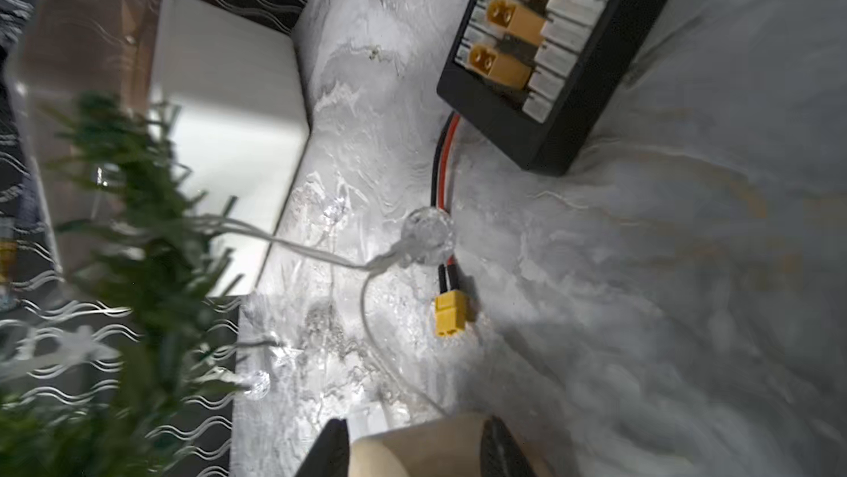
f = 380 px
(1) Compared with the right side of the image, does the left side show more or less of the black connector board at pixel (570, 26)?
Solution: less
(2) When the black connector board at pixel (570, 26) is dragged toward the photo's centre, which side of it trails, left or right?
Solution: right
